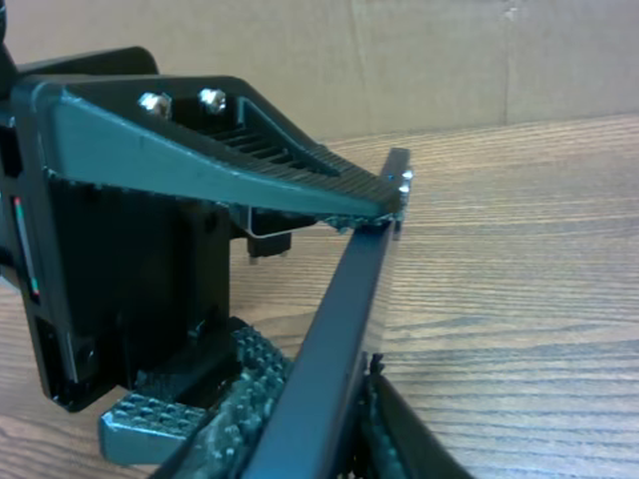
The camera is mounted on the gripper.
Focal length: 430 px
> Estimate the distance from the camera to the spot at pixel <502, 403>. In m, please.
approx. 0.249m
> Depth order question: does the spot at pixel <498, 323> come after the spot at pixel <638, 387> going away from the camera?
yes
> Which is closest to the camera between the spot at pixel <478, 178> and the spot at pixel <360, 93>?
the spot at pixel <478, 178>
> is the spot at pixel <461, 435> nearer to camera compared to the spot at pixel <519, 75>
yes
